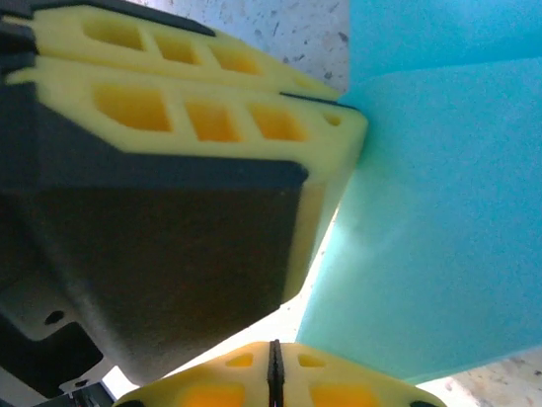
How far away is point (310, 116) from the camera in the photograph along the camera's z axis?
71mm

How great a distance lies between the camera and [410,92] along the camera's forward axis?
7.9cm

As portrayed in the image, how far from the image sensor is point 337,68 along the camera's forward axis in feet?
0.301

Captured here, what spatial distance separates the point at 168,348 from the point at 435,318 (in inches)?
2.28

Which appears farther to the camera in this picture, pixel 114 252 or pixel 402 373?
pixel 402 373

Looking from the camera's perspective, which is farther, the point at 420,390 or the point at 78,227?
the point at 420,390

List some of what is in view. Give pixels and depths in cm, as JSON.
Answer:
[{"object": "paper", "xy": [467, 222], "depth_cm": 7.7}]

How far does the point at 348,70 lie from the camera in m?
0.090

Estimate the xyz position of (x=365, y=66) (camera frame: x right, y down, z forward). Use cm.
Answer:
(2.1, -3.0, 8.6)

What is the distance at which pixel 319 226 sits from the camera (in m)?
0.064

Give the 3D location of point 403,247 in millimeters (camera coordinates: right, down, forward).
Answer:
(30, 10, 87)

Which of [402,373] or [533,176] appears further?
[402,373]

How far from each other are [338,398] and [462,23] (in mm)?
72

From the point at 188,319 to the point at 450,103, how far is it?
6.3cm

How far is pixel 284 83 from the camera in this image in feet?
0.255

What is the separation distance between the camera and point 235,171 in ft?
0.164

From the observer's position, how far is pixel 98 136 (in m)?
0.044
